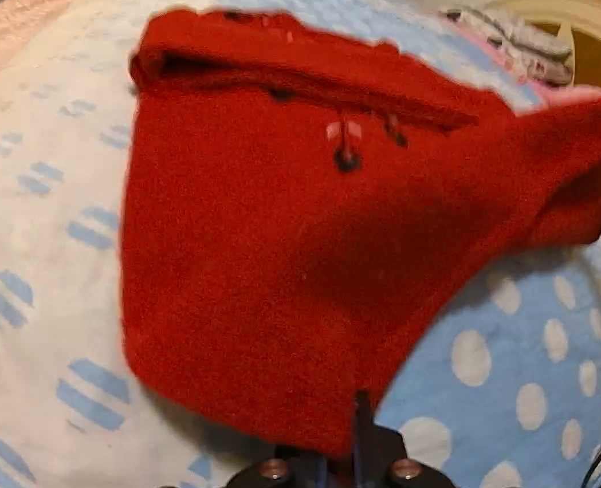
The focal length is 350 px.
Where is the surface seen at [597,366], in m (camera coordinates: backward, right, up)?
(-0.185, 0.228, -0.083)

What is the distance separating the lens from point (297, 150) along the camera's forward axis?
0.647 feet

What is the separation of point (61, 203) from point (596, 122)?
31.9cm

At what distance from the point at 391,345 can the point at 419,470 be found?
0.076m

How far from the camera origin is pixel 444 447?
0.121m

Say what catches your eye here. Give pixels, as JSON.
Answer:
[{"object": "red sweater", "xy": [265, 243]}, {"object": "bed", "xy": [7, 243]}]

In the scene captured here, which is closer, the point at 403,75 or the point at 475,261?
the point at 475,261

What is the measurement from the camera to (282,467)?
0.071 meters

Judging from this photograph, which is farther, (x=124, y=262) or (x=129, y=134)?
(x=129, y=134)

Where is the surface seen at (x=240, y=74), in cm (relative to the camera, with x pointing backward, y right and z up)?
(-22.7, -4.4, 12.2)

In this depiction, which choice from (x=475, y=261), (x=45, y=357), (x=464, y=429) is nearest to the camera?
(x=45, y=357)

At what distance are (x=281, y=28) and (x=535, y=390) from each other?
0.420 metres

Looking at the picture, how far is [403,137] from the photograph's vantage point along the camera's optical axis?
0.246 meters

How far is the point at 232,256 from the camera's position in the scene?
0.130 meters

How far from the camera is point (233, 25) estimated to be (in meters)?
0.307

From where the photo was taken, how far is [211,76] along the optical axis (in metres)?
0.222

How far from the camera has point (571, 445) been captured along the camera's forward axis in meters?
0.143

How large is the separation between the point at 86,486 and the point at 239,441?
61 mm
